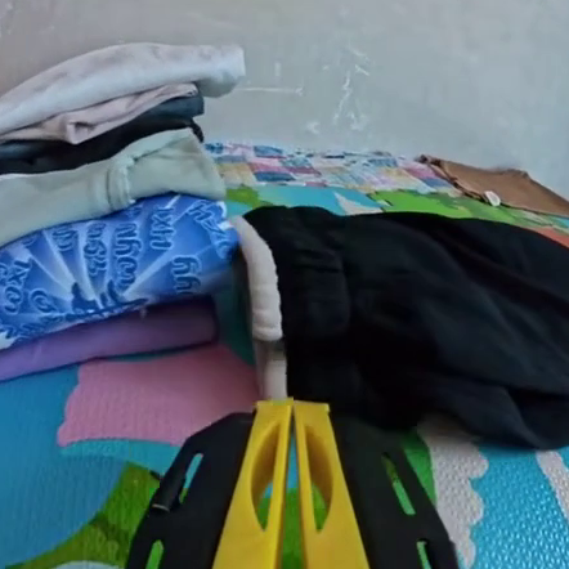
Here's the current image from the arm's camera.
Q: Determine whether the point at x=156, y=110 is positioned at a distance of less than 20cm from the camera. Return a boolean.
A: False
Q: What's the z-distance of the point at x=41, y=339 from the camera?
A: Roughly 26.7cm.
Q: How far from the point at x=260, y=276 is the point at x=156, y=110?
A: It's about 42.5cm.
